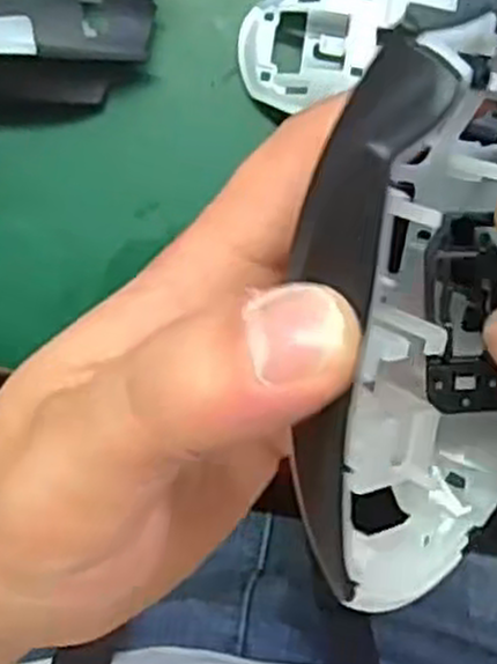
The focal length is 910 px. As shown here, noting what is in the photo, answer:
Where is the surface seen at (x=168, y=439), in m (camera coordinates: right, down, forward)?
(-0.013, 0.017, 0.152)

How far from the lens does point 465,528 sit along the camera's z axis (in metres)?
0.20

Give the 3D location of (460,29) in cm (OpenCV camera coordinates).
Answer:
(3.7, -5.3, 15.5)

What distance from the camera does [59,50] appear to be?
0.32m

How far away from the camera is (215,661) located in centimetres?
39.0

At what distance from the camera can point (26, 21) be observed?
31.9 centimetres

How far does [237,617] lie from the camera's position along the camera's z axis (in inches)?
16.12

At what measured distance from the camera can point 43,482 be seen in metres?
0.17

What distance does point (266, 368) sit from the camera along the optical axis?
0.481 ft

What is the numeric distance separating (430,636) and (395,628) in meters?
0.02

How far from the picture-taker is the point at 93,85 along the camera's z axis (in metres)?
0.34

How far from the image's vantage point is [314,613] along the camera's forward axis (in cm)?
41.8

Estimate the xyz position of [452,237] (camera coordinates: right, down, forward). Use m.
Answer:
(0.043, -0.020, 0.190)
